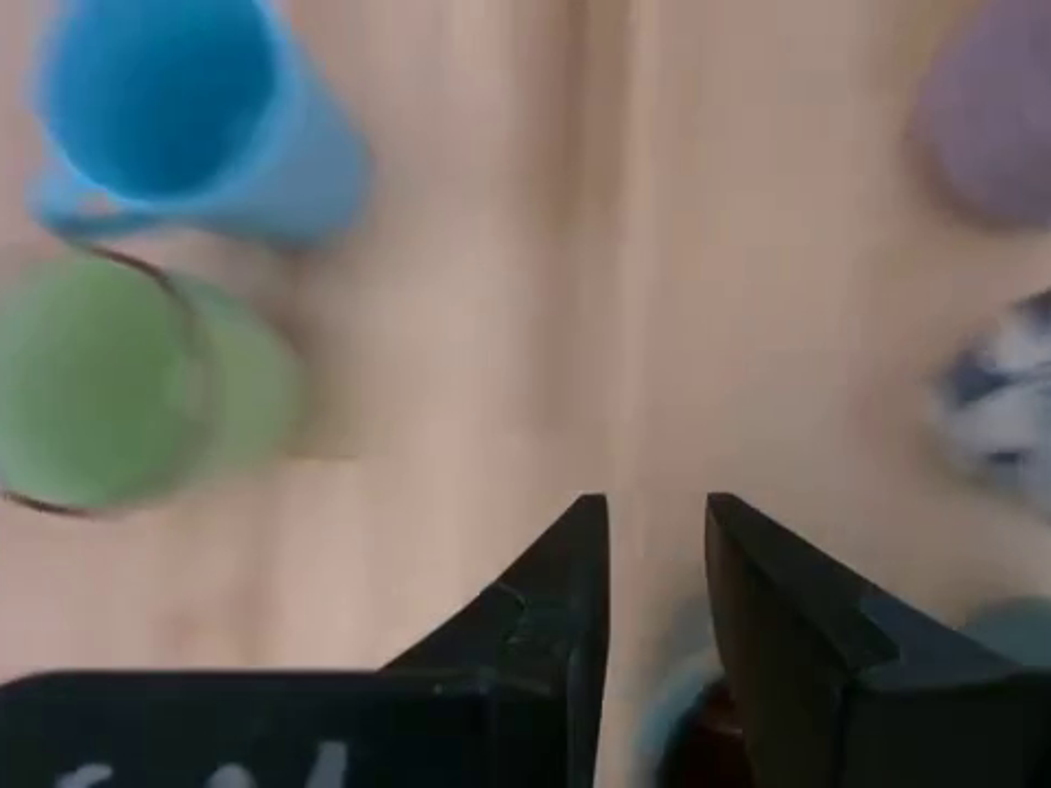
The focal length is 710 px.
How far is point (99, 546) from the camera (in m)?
0.340
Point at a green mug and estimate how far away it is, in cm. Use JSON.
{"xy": [123, 395], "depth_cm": 26.6}
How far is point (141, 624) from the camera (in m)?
0.342
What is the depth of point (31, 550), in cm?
34.0
